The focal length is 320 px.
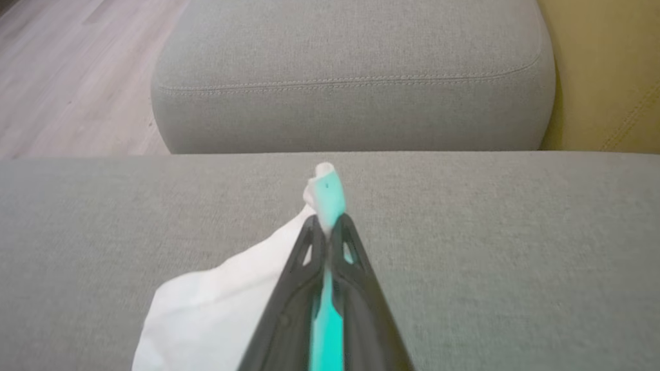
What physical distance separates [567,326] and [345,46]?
1.202ft

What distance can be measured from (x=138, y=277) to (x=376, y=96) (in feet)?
1.051

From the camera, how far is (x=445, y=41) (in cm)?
38.8

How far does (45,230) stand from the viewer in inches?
10.94

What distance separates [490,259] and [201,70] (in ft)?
1.423

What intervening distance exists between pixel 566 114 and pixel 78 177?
572 millimetres

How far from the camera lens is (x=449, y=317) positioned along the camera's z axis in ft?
0.599

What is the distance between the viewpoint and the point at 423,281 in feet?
0.646

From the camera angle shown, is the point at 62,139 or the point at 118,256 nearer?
the point at 118,256

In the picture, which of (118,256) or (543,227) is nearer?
(543,227)

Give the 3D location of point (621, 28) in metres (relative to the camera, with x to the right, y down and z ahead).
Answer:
(0.289, -0.156, 0.312)

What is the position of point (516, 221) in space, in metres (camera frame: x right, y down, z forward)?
(0.126, 0.024, 0.215)

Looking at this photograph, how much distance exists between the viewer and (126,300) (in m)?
0.218

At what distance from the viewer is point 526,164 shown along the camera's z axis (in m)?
0.247

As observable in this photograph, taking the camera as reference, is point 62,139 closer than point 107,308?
No

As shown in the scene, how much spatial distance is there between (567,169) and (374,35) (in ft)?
0.894

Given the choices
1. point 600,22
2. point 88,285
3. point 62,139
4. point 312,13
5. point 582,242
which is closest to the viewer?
point 582,242

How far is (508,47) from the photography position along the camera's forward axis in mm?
380

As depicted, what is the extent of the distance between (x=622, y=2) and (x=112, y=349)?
20.69 inches

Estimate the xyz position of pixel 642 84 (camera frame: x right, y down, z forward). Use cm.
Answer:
(30.9, -10.1, 31.0)

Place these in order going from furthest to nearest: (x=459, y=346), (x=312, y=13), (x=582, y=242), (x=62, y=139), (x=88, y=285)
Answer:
1. (x=62, y=139)
2. (x=312, y=13)
3. (x=88, y=285)
4. (x=582, y=242)
5. (x=459, y=346)

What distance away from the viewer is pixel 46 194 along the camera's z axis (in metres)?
0.312

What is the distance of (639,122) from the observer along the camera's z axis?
32.3 centimetres
